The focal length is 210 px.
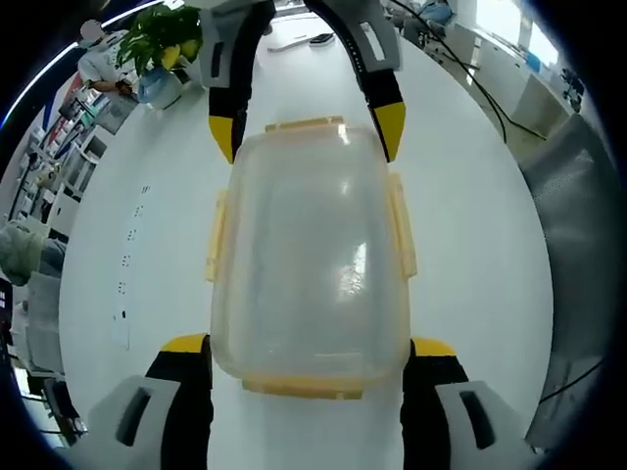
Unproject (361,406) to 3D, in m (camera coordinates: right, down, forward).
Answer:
(0.042, 0.140, 0.131)

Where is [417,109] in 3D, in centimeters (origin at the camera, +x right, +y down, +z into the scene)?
(15.8, -19.6, 23.0)

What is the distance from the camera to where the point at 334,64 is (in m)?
0.309

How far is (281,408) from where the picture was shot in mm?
140

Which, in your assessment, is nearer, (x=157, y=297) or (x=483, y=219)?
(x=483, y=219)

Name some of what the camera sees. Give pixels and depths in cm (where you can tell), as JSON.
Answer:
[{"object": "person", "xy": [99, 65]}, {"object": "potted plant", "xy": [161, 44]}, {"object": "clear plastic container", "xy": [309, 258]}, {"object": "white table", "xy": [469, 255], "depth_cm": 15.7}]

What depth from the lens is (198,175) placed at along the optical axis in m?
0.247

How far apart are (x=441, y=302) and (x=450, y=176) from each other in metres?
0.138

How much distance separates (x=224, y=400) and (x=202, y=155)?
1.051 feet

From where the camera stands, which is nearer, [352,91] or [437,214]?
[437,214]

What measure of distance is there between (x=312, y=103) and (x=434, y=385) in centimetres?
33.7

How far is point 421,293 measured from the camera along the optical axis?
156 mm

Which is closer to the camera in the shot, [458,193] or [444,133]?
[458,193]

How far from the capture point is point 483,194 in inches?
6.81

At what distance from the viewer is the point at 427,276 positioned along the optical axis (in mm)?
159

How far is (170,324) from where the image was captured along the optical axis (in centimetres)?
18.2

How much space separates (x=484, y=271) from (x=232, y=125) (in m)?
0.251

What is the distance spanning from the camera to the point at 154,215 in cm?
24.2
